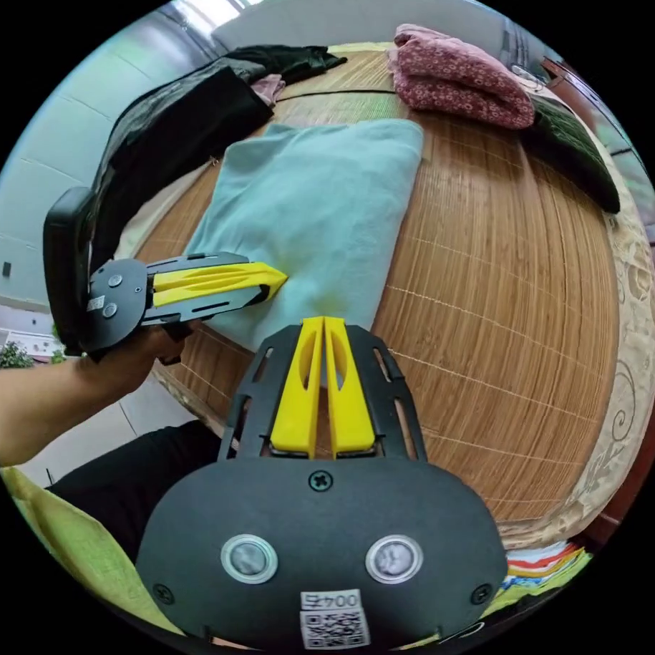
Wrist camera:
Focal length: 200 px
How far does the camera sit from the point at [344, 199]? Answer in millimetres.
It's about 195 millimetres away.

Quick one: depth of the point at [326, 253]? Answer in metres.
Its depth is about 0.201 metres.

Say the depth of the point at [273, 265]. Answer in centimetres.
The depth is 22.8 centimetres.

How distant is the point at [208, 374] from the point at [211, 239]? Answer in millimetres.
Just about 225 millimetres.

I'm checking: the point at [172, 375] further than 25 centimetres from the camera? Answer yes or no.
yes

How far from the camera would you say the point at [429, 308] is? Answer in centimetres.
I'd say 22.1 centimetres.

